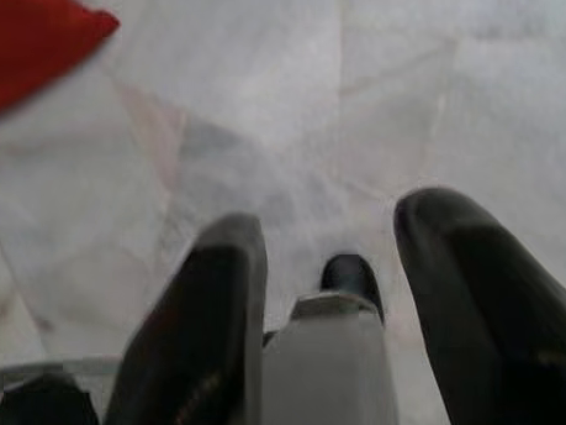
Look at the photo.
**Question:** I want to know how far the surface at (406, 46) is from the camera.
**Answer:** 61.0 centimeters

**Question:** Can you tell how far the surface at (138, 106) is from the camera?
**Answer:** 67.8 centimeters

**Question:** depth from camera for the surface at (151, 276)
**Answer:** 68.2 centimeters

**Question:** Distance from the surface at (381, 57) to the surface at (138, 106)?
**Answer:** 32.9 centimeters

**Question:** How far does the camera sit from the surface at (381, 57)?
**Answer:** 61.6 centimeters

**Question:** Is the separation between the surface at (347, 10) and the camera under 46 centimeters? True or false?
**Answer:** false

